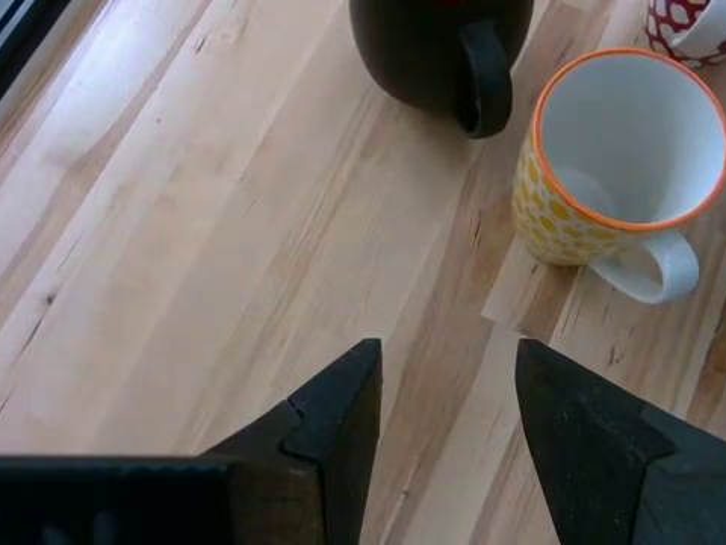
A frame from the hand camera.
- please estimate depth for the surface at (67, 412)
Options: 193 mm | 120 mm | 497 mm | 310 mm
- 310 mm
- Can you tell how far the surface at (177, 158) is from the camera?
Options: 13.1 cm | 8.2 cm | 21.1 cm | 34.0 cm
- 34.0 cm
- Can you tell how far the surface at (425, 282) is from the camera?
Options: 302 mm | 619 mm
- 302 mm
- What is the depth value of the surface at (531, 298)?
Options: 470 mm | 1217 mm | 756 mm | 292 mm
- 292 mm
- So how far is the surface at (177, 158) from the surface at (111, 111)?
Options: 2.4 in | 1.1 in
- 2.4 in
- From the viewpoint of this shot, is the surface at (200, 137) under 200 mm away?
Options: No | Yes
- No
